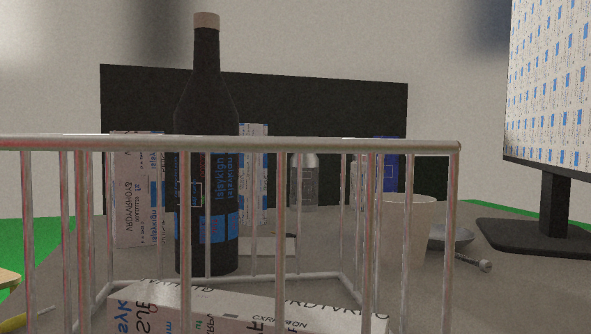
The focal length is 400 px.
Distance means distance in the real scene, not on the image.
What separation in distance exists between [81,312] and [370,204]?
156 mm

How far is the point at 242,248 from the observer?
0.56 metres

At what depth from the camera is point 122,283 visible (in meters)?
0.41

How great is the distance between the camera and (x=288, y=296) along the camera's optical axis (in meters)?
0.40

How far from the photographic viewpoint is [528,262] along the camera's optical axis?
20.68 inches

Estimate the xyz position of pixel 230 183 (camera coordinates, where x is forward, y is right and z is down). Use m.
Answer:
(0.459, -0.075, 0.019)

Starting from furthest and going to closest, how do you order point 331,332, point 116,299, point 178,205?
point 178,205 → point 116,299 → point 331,332

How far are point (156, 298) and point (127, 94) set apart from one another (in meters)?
0.85

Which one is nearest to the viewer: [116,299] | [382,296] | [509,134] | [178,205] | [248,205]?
[116,299]

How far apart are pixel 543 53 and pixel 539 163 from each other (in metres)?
0.18

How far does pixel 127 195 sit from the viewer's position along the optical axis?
55.6 centimetres

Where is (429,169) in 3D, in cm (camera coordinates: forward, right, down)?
(215.2, 72.7, 1.3)

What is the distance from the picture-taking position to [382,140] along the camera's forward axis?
0.21 m

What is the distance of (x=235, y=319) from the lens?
27.1cm

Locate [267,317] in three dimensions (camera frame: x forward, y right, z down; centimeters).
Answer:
(27.3, -1.9, 10.4)

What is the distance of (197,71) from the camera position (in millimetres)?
454

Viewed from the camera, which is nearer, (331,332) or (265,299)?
(331,332)

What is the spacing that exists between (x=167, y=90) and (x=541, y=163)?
87.2cm

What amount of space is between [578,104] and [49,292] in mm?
648

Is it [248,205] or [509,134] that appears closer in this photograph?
[248,205]

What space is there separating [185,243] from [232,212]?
10.42 inches

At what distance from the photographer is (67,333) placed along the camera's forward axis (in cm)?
30.0

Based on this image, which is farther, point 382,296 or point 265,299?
point 382,296
